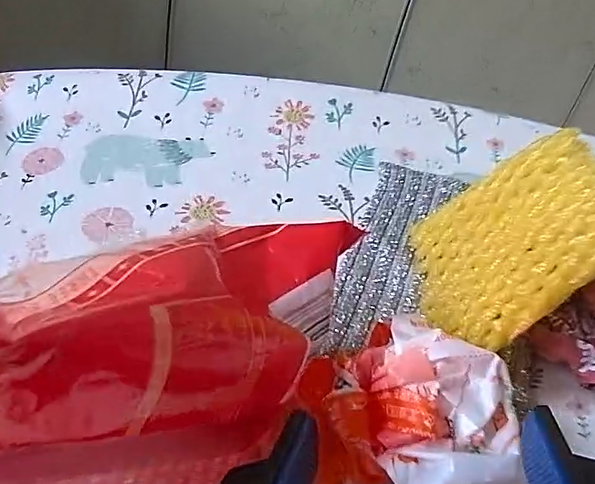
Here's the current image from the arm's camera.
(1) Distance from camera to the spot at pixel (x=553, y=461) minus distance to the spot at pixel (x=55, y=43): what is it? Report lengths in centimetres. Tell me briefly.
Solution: Just about -73.9 cm.
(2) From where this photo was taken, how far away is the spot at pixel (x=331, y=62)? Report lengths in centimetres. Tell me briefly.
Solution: The camera is 87.9 cm from the spot at pixel (x=331, y=62).
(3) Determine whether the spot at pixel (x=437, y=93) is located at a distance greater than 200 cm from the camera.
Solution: no
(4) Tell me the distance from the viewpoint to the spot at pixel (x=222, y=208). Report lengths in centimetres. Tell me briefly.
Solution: Estimated at 22.1 cm.
